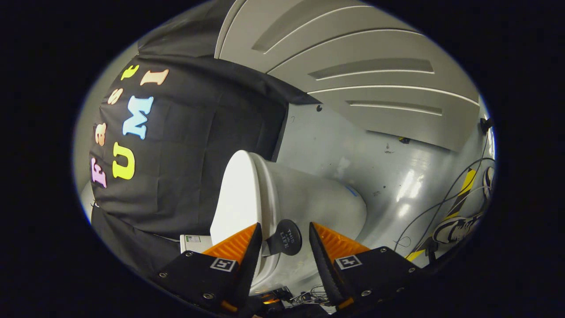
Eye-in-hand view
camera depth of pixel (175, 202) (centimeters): 86
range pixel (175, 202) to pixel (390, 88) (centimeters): 136
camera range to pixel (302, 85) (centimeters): 28
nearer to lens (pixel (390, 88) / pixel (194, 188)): pixel (390, 88)
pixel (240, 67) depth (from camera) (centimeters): 82
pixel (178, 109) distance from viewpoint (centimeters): 77
